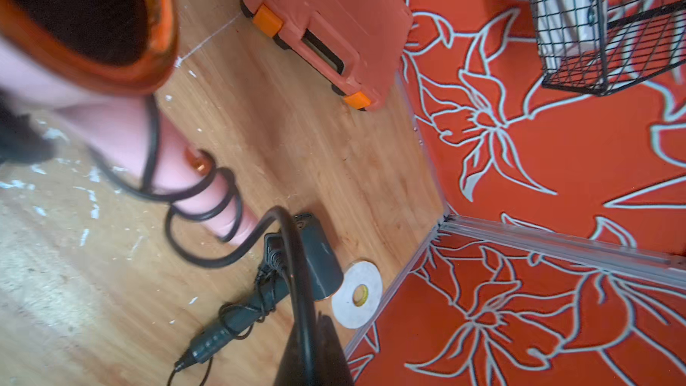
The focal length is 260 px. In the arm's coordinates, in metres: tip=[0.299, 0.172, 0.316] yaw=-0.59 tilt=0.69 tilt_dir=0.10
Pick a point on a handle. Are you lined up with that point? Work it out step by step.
Handle: pixel (200, 199)
Going straight down, the gripper lands at: (197, 215)
Offset right in the picture ≈ -0.024 m
Offset up in the picture ≈ 0.038 m
Picture right, in the arm's axes = (cos(yaw), sin(yaw)) = (cos(-0.59), sin(-0.59)) = (0.831, -0.556)
Picture up, in the arm's axes = (-sin(yaw), cos(yaw)) = (0.556, 0.831)
Move = offset right × picture right + offset up × picture up = -0.024 × (0.831, -0.556) + 0.038 × (0.556, 0.831) = (0.001, 0.045) m
New position = tip + move = (0.299, 0.172) + (0.001, 0.045) = (0.300, 0.217) m
Distance to move = √(0.001² + 0.045²) = 0.045 m
Lined up (within 0.02 m)? 0.045 ≥ 0.02, so no
